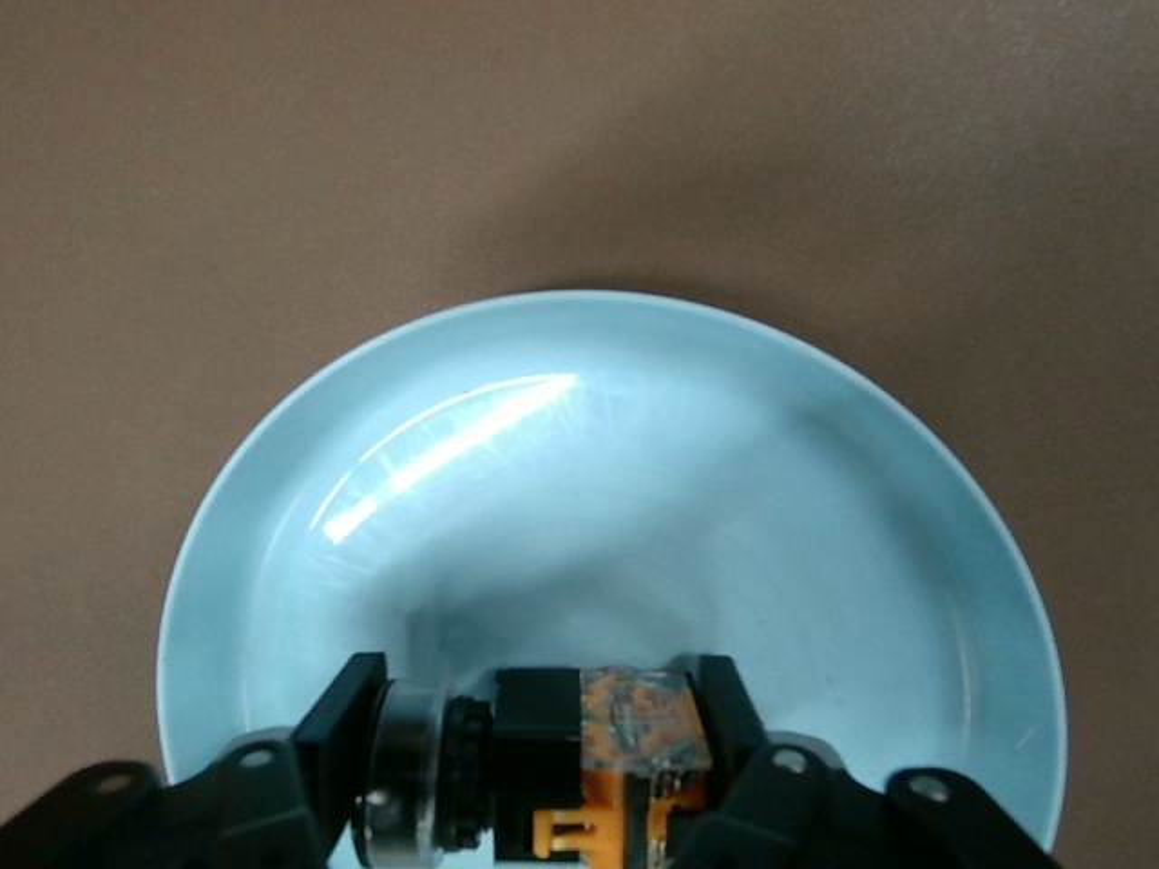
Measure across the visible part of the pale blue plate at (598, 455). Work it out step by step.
Actual span ≈ 16.3 cm
Edge pixels: (196, 520), (1032, 582)
Apparent span = √((1032 - 196)² + (582 - 520)²) = 838 px
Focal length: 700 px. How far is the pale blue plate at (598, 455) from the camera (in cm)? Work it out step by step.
Distance from the camera = focal length · actual span / apparent span = 700 · 16.3 / 838 = 13.6 cm
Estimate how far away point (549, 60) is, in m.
0.14
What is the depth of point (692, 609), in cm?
15.0
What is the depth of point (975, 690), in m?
0.14
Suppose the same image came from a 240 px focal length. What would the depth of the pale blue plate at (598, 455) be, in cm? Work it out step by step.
Distance from the camera = focal length · actual span / apparent span = 240 · 16.3 / 838 = 4.7 cm
